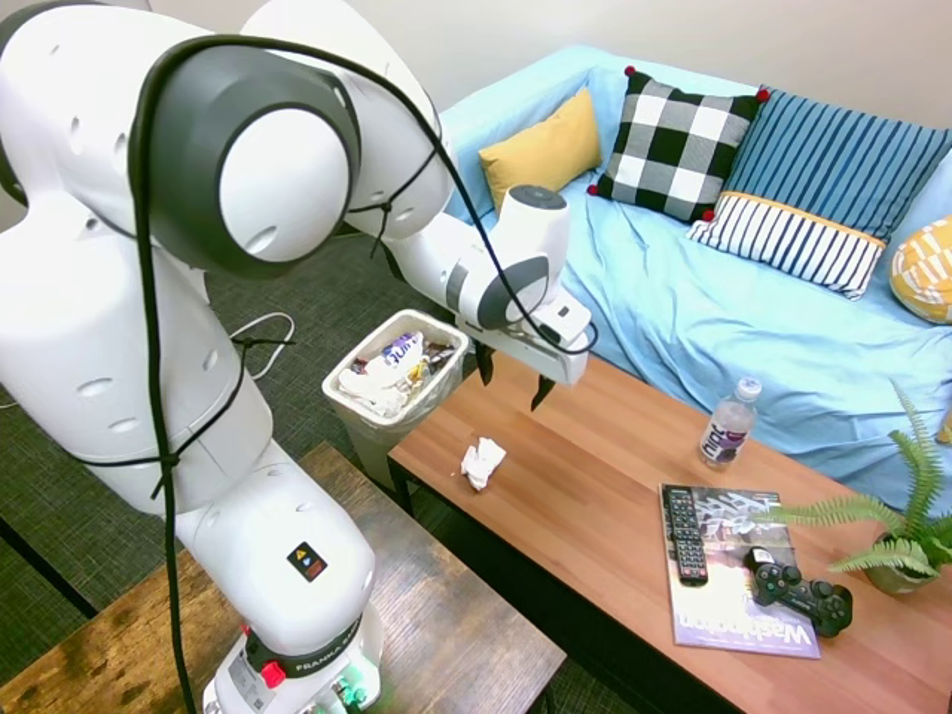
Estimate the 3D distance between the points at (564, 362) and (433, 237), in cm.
24.5
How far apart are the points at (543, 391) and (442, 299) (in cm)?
25.5
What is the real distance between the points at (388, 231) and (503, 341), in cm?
39.2
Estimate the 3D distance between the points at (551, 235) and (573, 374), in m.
0.20
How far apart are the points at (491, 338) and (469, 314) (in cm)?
19.5
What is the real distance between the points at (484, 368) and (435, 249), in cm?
29.0
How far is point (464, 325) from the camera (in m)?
0.85
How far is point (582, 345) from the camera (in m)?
0.76
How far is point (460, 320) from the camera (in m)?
0.85
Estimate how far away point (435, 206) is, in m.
0.45
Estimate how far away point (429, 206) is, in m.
0.44
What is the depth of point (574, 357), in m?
0.75
